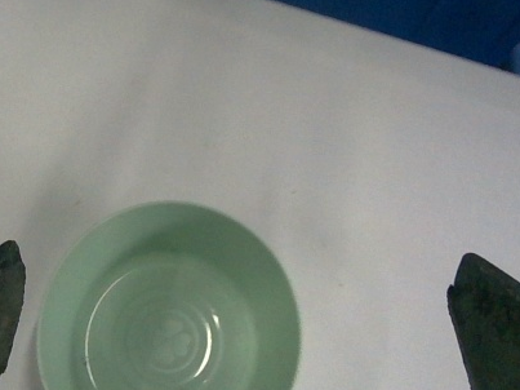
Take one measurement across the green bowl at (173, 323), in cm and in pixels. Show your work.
Physical size ~ 12.4 cm
Edge pixels: (39, 323), (298, 323)
Apparent size = 298 - 39 = 259 px
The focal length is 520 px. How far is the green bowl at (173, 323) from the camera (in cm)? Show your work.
Depth = focal length * physical size / apparent size = 520 * 12.4 / 259 = 24.9 cm
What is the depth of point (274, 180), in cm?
32.8
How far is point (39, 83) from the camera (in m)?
0.347
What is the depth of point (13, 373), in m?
0.256
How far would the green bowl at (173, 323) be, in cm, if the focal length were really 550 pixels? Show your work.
Depth = focal length * physical size / apparent size = 550 * 12.4 / 259 = 26.3 cm
